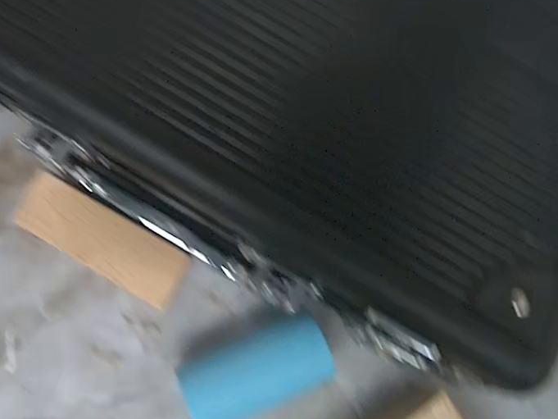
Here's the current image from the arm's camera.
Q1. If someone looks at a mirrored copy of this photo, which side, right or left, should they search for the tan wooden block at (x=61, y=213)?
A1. right

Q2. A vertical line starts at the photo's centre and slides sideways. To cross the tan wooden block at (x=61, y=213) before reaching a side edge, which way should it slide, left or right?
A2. left

